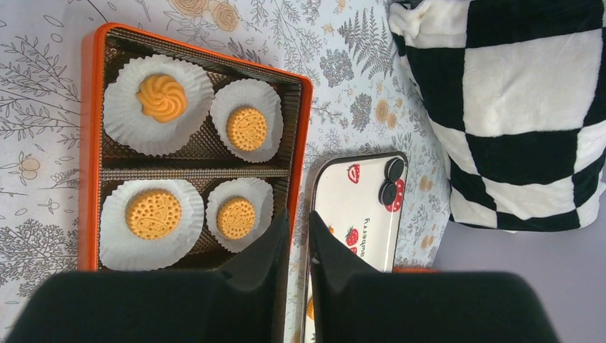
fingertips → the round golden cookie seen at (154, 209):
19.4 cm.
L/R offset from the jaws to the white strawberry tray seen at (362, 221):
Right: 10.8 cm.
